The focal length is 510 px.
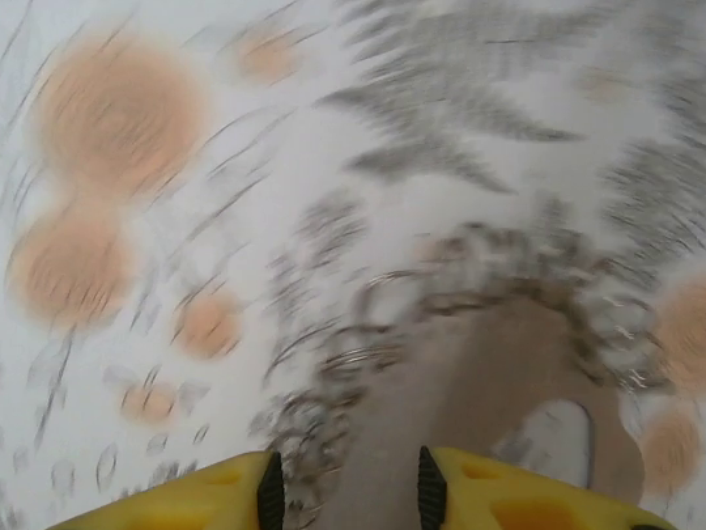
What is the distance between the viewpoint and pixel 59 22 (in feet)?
0.413

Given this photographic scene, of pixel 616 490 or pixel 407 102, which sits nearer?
pixel 407 102

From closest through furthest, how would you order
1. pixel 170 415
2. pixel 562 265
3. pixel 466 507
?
pixel 466 507 < pixel 170 415 < pixel 562 265

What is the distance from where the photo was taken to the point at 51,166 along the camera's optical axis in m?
0.128

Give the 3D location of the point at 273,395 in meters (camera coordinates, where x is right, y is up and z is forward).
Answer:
(-0.023, -0.038, 0.146)

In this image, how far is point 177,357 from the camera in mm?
139

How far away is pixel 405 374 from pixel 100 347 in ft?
0.284

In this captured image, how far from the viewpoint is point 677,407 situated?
17.5 centimetres

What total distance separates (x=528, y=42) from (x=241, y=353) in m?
0.123

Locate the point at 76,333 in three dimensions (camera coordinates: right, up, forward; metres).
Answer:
(-0.073, -0.018, 0.133)

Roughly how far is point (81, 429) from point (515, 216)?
138 mm

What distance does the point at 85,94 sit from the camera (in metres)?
0.128

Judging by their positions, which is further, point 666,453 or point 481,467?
point 666,453

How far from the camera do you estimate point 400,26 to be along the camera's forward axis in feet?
0.471

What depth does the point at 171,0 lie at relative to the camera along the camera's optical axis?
0.429ft

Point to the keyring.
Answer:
(485, 360)

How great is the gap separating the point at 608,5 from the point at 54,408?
7.76 inches

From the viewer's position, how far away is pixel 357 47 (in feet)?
0.465
